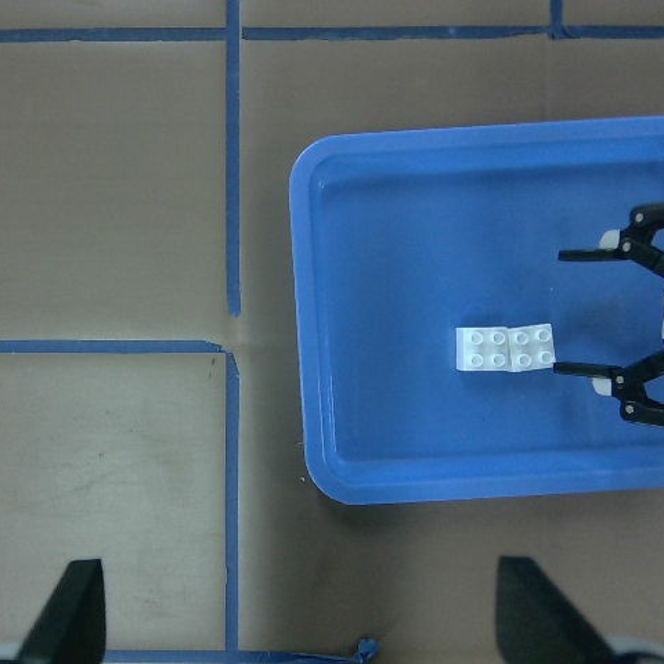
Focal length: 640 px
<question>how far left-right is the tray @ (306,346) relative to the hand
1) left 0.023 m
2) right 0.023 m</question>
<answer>2)</answer>
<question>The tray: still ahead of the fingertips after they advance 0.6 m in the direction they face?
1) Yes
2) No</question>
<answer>2)</answer>
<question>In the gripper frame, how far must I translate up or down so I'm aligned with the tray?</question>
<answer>Up 0.015 m.</answer>
